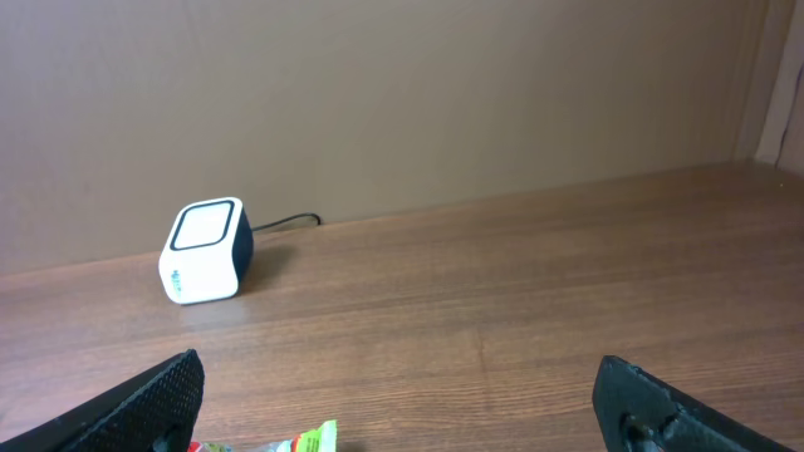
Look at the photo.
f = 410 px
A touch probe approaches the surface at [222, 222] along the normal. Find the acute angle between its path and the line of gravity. 19 degrees
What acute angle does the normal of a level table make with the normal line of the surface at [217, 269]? 84 degrees
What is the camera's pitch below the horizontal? 26 degrees
